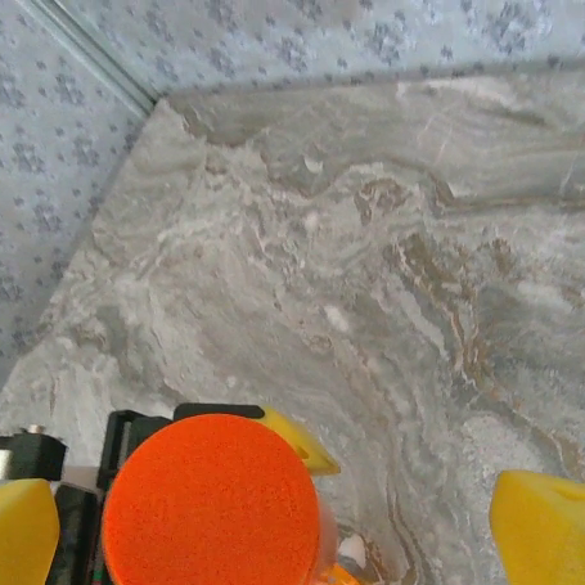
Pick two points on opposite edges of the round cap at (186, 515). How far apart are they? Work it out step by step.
Physical span ≈ 5.0 cm
Edge pixels: (104, 515), (318, 515)
Span in pixels = 318 - 104 = 214 px
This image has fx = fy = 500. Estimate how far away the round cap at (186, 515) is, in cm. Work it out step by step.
Depth = focal length * physical span / span in pixels = 500 * 5.0 / 214 = 11.7 cm
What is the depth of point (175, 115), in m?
0.708
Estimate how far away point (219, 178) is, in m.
0.596
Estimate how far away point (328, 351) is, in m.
0.421
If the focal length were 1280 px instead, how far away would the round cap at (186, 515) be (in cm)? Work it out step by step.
Depth = focal length * physical span / span in pixels = 1280 * 5.0 / 214 = 29.9 cm
